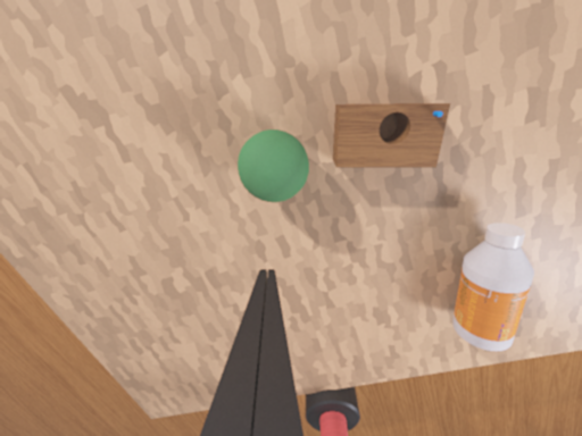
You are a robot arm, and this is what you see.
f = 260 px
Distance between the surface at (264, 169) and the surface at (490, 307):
10.7 in
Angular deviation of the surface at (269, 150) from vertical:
52 degrees
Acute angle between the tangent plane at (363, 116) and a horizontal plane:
0 degrees
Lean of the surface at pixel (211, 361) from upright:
90 degrees
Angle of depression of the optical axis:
65 degrees
